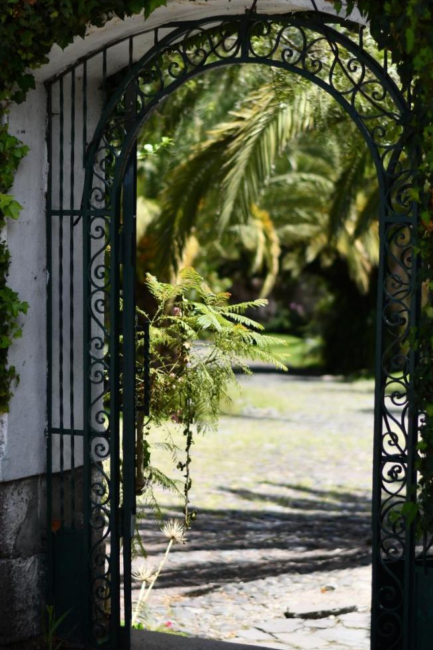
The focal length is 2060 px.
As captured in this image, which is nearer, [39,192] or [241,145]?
[39,192]

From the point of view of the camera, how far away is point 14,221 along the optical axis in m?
9.26

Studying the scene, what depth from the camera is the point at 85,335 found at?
9342mm

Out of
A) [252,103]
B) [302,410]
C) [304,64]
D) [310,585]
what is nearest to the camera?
[304,64]

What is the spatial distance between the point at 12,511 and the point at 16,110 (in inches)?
71.0

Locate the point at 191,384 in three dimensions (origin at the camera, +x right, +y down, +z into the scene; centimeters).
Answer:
(-14, 32, 1108)

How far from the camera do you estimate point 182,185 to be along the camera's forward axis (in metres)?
19.1

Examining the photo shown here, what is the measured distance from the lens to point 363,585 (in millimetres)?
13683

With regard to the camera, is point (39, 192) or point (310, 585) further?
point (310, 585)

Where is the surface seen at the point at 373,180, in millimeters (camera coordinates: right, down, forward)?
(2072, -1914, 27258)

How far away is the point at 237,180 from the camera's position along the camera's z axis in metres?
18.6

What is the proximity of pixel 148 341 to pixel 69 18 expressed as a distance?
1860mm

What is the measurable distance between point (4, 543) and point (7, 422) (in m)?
0.56

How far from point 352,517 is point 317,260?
2875cm

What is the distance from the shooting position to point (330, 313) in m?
46.1

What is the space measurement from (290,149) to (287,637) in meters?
22.1

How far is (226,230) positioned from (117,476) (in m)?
24.2

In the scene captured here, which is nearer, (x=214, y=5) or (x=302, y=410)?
(x=214, y=5)

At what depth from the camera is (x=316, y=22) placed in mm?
8399

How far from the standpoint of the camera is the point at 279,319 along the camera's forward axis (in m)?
63.1

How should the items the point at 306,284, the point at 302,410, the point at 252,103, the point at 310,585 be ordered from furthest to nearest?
the point at 306,284 → the point at 302,410 → the point at 252,103 → the point at 310,585

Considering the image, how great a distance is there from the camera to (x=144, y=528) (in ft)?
55.6

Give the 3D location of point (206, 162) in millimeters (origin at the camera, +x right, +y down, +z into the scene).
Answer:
(-87, -1473, 18692)
